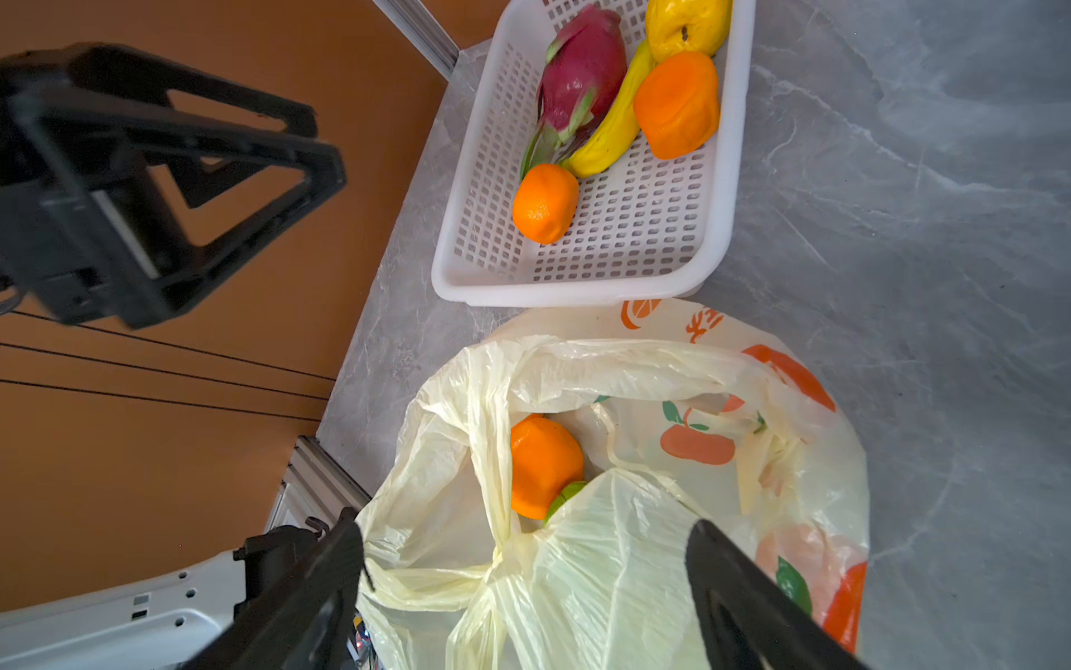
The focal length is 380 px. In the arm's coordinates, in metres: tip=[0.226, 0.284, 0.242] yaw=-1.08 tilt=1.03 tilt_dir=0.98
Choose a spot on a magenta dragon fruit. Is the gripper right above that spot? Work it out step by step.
Magenta dragon fruit: at (585, 68)
Going straight down, the gripper lands at: (630, 521)
Gap right in the picture ≈ -0.033 m
Gap up in the picture ≈ 0.363 m
Picture right, in the arm's axes = (cos(yaw), sin(yaw)) = (cos(-1.08), sin(-1.08)) = (0.471, -0.882)
Picture up, in the arm's axes = (-sin(yaw), cos(yaw)) = (0.882, 0.471)
Move = gap right * picture right + gap up * picture up = -0.033 * (0.471, -0.882) + 0.363 * (0.882, 0.471) = (0.305, 0.200) m
New position = tip + move = (0.226, 0.284) + (0.305, 0.200) = (0.531, 0.484) m
Length of the move = sqrt(0.305^2 + 0.200^2) = 0.365 m
Lined up (within 0.02 m)? 0.365 >= 0.02, so no
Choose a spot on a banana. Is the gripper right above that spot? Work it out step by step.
Banana: at (608, 145)
Going straight down, the gripper lands at: (630, 521)
Gap right in the picture ≈ -0.036 m
Gap up in the picture ≈ 0.308 m
Picture right, in the arm's axes = (cos(yaw), sin(yaw)) = (cos(-1.08), sin(-1.08)) = (0.471, -0.882)
Picture up, in the arm's axes = (-sin(yaw), cos(yaw)) = (0.882, 0.471)
Move = gap right * picture right + gap up * picture up = -0.036 * (0.471, -0.882) + 0.308 * (0.882, 0.471) = (0.255, 0.177) m
New position = tip + move = (0.226, 0.284) + (0.255, 0.177) = (0.481, 0.461) m
Length of the move = sqrt(0.255^2 + 0.177^2) = 0.310 m
Lined up (within 0.02 m)? 0.310 >= 0.02, so no
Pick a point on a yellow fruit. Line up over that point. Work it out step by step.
Yellow fruit: at (686, 24)
Going straight down, the gripper lands at: (630, 521)
Gap right in the picture ≈ 0.055 m
Gap up in the picture ≈ 0.364 m
Picture right, in the arm's axes = (cos(yaw), sin(yaw)) = (cos(-1.08), sin(-1.08)) = (0.471, -0.882)
Picture up, in the arm's axes = (-sin(yaw), cos(yaw)) = (0.882, 0.471)
Move = gap right * picture right + gap up * picture up = 0.055 * (0.471, -0.882) + 0.364 * (0.882, 0.471) = (0.347, 0.123) m
New position = tip + move = (0.226, 0.284) + (0.347, 0.123) = (0.573, 0.407) m
Length of the move = sqrt(0.347^2 + 0.123^2) = 0.368 m
Lined up before the move (within 0.02 m)? 0.368 >= 0.02, so no
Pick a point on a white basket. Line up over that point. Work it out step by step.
White basket: at (645, 243)
Going straight down, the gripper lands at: (630, 521)
Gap right in the picture ≈ -0.022 m (measured in the arm's xy plane; from this camera angle, the point appears right of the landing spot)
Gap up in the picture ≈ 0.210 m
Picture right, in the arm's axes = (cos(yaw), sin(yaw)) = (cos(-1.08), sin(-1.08)) = (0.471, -0.882)
Picture up, in the arm's axes = (-sin(yaw), cos(yaw)) = (0.882, 0.471)
Move = gap right * picture right + gap up * picture up = -0.022 * (0.471, -0.882) + 0.210 * (0.882, 0.471) = (0.175, 0.118) m
New position = tip + move = (0.226, 0.284) + (0.175, 0.118) = (0.401, 0.402) m
Length of the move = sqrt(0.175^2 + 0.118^2) = 0.211 m
Lined up before the move (within 0.02 m)? 0.211 >= 0.02, so no
